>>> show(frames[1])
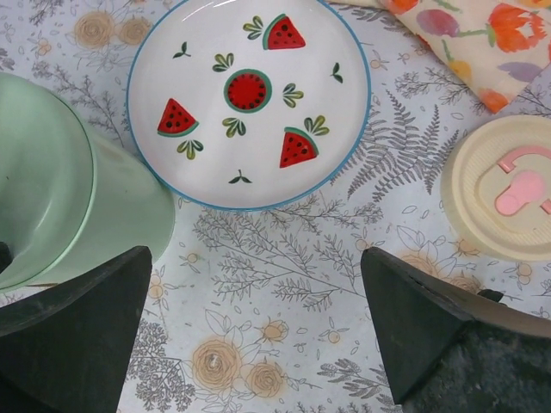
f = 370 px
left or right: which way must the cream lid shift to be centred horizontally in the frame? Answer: left
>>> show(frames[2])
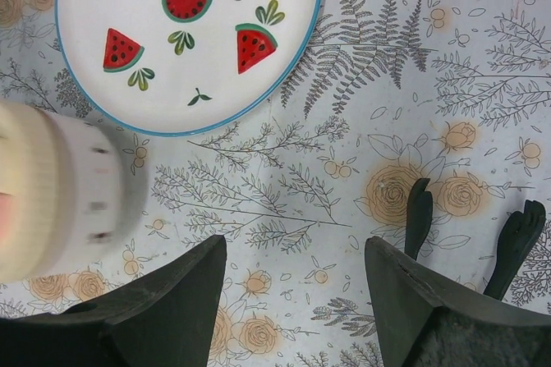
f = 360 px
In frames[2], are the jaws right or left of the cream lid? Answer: right
